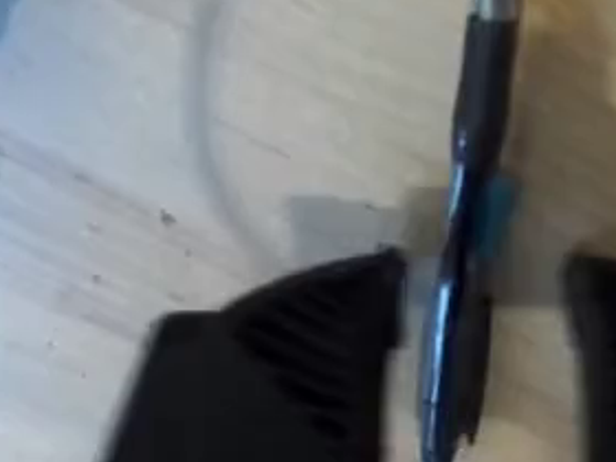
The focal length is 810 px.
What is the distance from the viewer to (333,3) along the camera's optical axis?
0.190 m

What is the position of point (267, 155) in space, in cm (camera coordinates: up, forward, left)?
(1.9, 21.0, 1.0)

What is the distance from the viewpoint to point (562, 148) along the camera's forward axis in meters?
0.190

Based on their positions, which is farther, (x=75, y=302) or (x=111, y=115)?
(x=75, y=302)

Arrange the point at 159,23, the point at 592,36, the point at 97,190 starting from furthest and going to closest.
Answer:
the point at 97,190 > the point at 159,23 > the point at 592,36

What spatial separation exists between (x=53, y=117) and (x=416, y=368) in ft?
0.380

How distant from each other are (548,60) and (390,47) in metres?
0.038

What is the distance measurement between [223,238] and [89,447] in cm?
9.0

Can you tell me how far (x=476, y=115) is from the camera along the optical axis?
0.602 feet

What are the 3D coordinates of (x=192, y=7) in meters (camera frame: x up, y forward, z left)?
(0.053, 0.198, 0.026)

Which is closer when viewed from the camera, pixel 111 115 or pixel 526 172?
pixel 526 172

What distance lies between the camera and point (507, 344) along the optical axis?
0.217 m

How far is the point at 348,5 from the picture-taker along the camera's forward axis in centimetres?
18.9

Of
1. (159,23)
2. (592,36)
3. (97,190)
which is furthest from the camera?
(97,190)

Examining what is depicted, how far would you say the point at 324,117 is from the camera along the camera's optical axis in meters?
0.202

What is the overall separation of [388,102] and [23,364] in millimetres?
138

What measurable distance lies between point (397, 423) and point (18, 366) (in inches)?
4.42

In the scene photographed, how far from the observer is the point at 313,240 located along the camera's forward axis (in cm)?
21.8

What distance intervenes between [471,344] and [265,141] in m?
0.075

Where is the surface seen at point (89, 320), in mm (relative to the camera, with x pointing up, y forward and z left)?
(-25, 246, 60)

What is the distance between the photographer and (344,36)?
0.630 ft

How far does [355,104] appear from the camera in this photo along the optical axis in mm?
198

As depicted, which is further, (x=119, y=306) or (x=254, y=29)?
(x=119, y=306)
